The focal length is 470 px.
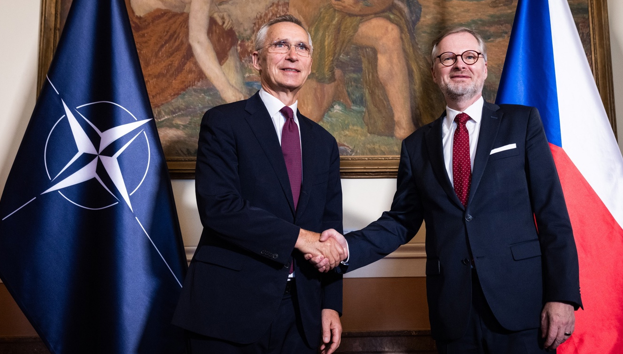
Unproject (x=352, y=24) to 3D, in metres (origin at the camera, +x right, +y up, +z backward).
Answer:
(0.25, 0.94, -2.89)

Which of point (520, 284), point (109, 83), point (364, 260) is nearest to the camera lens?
point (520, 284)

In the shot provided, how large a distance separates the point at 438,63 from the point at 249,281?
1.22m

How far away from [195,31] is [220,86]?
375mm

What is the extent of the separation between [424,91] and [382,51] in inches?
13.9

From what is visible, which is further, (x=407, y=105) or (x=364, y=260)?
(x=407, y=105)

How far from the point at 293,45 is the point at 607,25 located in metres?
2.18

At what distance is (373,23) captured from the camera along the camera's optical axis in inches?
114

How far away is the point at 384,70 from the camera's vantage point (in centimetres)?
286

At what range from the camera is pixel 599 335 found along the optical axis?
208 cm

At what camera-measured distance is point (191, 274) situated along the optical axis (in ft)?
5.39

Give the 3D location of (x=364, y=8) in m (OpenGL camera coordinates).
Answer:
(0.33, 1.04, -2.91)

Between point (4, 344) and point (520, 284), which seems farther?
point (4, 344)

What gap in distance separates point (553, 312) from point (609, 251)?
792 millimetres

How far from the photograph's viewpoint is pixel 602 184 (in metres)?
2.23

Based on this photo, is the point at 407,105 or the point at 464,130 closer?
the point at 464,130

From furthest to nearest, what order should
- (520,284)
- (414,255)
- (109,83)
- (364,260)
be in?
(414,255), (109,83), (364,260), (520,284)

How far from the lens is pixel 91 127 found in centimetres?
227

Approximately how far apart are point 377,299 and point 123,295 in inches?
54.5

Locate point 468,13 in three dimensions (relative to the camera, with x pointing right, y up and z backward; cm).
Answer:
(98, 102, -293)

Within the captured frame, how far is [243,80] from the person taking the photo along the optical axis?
2.85m

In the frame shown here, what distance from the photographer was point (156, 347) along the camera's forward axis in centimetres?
219

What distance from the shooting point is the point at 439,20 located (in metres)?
2.91
